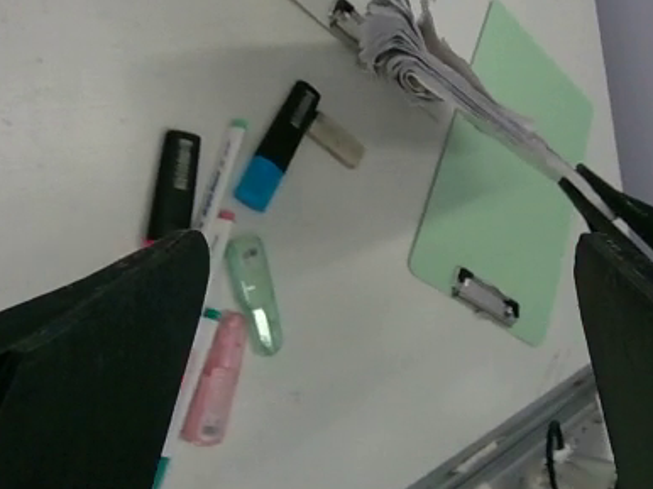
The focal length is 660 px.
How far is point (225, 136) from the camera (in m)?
0.46
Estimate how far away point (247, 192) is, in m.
0.46
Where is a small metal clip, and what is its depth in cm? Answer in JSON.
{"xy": [484, 298], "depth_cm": 63.4}
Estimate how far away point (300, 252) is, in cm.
49.5
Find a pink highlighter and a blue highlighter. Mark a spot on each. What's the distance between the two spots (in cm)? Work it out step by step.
Pink highlighter: at (210, 408), depth ≈ 42.4 cm
Blue highlighter: at (263, 176), depth ≈ 46.2 cm
Offset in the image plane ≈ 15.1 cm
Depth offset = 46.2 - 42.4 = 3.8 cm
Total distance = sqrt(offset in the image plane^2 + depth offset^2) = sqrt(15.1^2 + 3.8^2) = 15.6 cm
